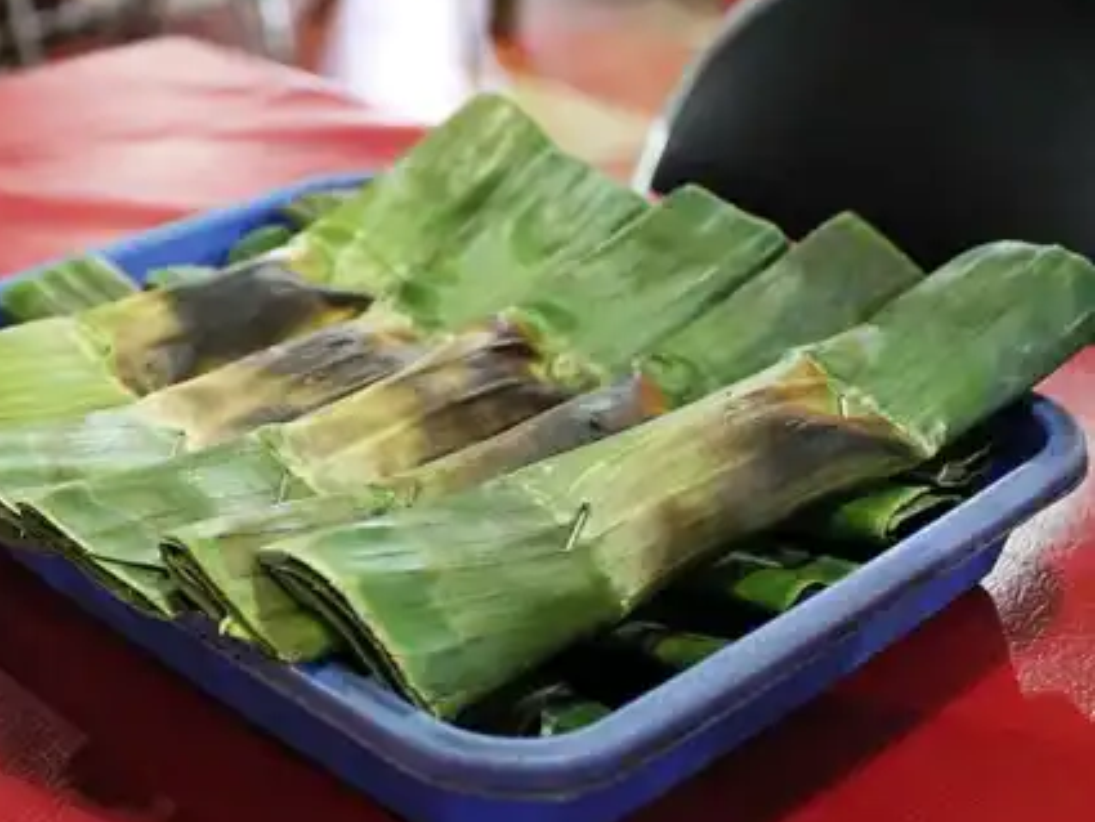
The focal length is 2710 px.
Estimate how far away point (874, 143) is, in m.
0.96
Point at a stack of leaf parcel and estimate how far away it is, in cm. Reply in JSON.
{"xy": [495, 426], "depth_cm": 68.2}
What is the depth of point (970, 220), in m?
0.94
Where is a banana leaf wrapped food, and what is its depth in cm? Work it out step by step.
Pixel: (431, 390)
Edge pixels: (65, 550), (781, 235)
Span in pixels = √((781 − 65)² + (550 − 235)²) = 782 px
True span ≈ 19.7 cm
Depth = focal length × true span ÷ span in pixels = 2710 × 19.7 ÷ 782 = 68.3 cm
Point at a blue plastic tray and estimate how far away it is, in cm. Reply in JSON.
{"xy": [490, 766], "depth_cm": 56.7}
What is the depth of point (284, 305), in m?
0.75
